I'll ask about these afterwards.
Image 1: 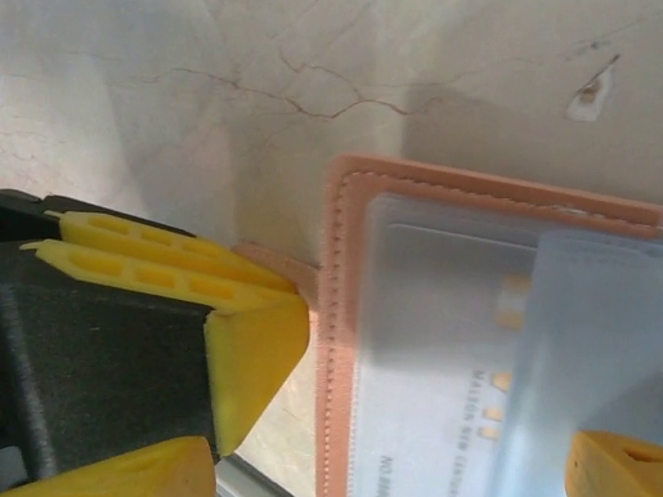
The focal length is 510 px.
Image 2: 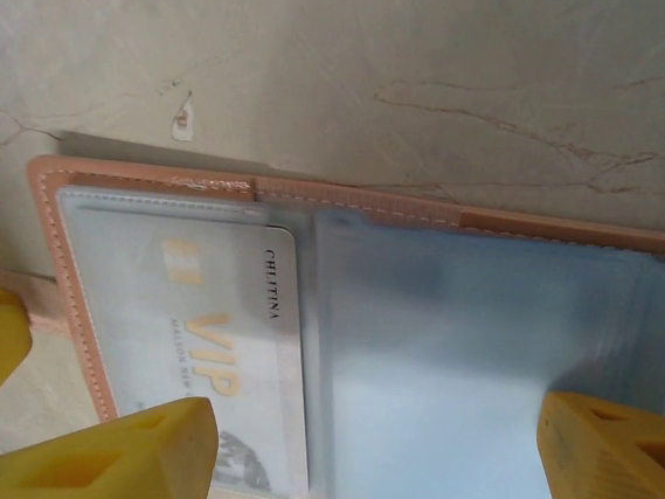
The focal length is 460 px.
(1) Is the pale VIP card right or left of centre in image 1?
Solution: right
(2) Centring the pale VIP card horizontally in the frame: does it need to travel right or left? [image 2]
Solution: right
